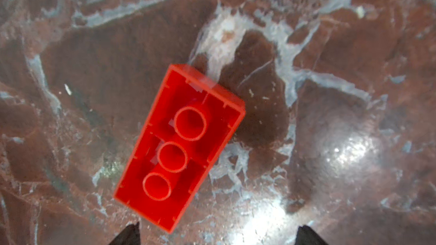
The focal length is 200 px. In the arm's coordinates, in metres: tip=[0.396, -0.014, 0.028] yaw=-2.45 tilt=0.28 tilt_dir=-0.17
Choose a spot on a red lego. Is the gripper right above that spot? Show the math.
Red lego: at (181, 148)
Going straight down, the gripper lands at: (218, 208)
Error right in the picture ≈ -0.012 m
Error up in the picture ≈ 0.042 m
Picture right, in the arm's axes = (cos(yaw), sin(yaw)) = (cos(-2.45), sin(-2.45)) = (-0.770, -0.638)
Picture up, in the arm's axes = (-sin(yaw), cos(yaw)) = (0.638, -0.770)
Move = error right × picture right + error up × picture up = -0.012 × (-0.770, -0.638) + 0.042 × (0.638, -0.770) = (0.036, -0.025) m
New position = tip + move = (0.396, -0.014) + (0.036, -0.025) = (0.432, -0.039) m
Length of the move = √(0.036² + (-0.025)²) = 0.044 m
Lined up (within 0.02 m)? 0.044 ≥ 0.02, so no
